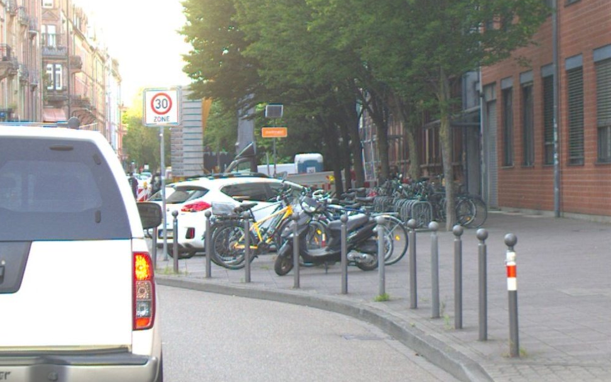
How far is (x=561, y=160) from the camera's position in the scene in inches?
2177

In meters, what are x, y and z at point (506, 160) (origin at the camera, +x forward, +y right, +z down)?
(66.62, 6.16, -0.92)

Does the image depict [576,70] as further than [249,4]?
No

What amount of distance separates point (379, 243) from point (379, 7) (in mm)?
16752

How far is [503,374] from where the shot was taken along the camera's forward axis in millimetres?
15986

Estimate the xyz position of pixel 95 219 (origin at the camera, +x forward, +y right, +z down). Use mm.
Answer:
(11560, -1132, 151)

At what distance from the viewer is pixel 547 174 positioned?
57.8 m

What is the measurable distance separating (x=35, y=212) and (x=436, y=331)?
875cm

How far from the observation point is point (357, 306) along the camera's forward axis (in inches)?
980

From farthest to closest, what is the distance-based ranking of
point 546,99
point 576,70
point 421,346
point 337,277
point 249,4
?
point 249,4 > point 546,99 > point 576,70 > point 337,277 > point 421,346

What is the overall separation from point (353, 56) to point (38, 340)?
42.9 m

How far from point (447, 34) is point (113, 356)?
35.4m

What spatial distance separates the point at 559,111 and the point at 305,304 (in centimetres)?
3012

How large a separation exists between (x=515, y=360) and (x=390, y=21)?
2865 cm

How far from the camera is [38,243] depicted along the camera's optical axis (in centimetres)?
1018

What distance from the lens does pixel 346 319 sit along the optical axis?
23.4 m

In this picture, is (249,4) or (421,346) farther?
(249,4)

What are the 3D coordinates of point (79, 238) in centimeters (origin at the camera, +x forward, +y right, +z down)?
(1021, -107, 22)

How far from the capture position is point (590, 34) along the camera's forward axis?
5092cm

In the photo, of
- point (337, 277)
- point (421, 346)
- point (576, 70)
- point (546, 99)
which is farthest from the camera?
point (546, 99)

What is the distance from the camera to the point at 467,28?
45795 millimetres

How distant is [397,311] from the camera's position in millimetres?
23280

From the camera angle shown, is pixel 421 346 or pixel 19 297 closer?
pixel 19 297
